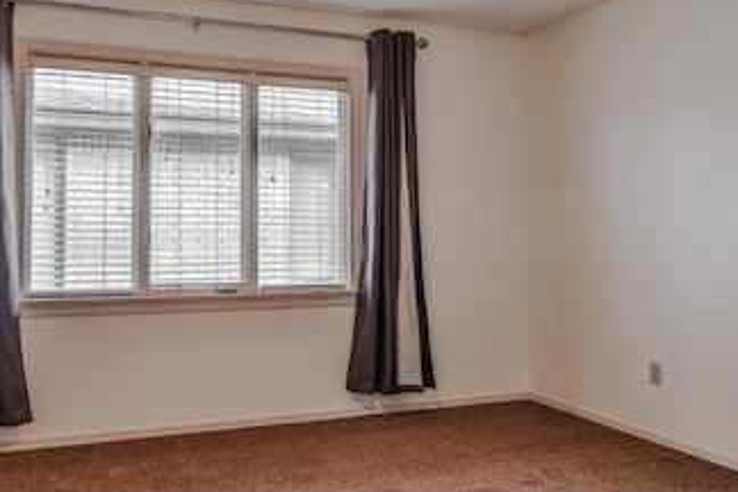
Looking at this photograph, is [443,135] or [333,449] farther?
[443,135]

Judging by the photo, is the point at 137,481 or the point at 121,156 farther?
the point at 121,156

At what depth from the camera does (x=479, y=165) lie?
4606 millimetres

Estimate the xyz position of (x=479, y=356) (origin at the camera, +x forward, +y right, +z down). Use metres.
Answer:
(4.63, 0.72, 0.72)

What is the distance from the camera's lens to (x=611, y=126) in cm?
409

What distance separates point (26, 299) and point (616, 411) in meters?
3.32

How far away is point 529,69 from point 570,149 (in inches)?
27.8

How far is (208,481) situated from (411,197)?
1994mm

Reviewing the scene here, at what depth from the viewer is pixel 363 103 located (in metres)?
4.22

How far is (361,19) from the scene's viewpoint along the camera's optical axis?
4231mm

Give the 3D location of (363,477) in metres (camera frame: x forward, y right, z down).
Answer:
(3.23, -0.04, 1.06)

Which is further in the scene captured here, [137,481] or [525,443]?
[525,443]

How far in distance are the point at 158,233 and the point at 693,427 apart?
2967mm

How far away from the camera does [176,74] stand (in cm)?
375

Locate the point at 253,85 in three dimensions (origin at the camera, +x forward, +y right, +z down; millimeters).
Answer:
(3946, -685, -952)

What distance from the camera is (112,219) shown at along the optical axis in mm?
3655

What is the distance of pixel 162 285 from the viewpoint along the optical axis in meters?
3.77

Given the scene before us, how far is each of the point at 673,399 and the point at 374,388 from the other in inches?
63.1

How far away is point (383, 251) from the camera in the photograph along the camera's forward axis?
4.11m

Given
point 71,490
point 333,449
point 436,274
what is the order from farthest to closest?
1. point 436,274
2. point 333,449
3. point 71,490

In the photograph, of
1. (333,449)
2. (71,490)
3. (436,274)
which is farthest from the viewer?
(436,274)

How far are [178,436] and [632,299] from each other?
8.64ft

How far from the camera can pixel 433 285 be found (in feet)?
14.7
